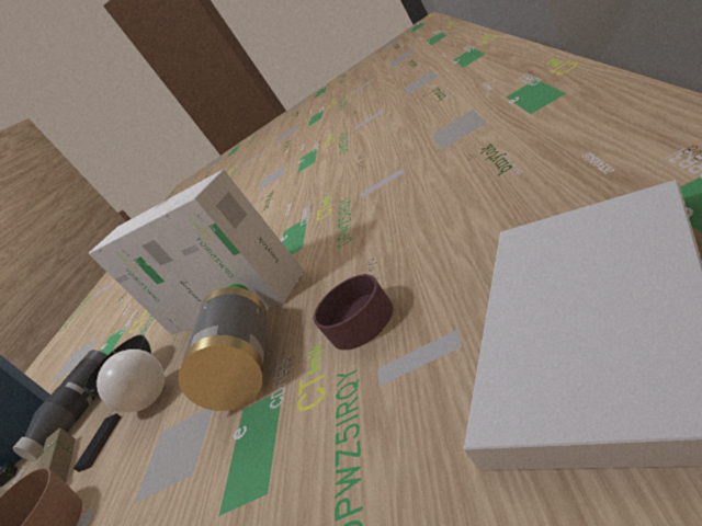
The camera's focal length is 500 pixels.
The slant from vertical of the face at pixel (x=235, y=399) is 0°.
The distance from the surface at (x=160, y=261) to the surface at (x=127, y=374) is 13.5 centimetres.
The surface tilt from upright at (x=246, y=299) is 27°.
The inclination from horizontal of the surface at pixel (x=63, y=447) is 90°.
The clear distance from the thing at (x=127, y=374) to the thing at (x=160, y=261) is 8.2 centimetres.
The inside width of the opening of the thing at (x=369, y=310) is 5.9 centimetres.
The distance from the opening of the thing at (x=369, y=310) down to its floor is 2.1 centimetres.
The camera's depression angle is 25°.
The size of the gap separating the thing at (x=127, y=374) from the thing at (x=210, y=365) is 7.1 centimetres.
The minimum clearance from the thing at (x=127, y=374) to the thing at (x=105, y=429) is 2.2 centimetres.
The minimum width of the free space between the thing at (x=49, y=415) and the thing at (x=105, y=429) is 7.5 centimetres.
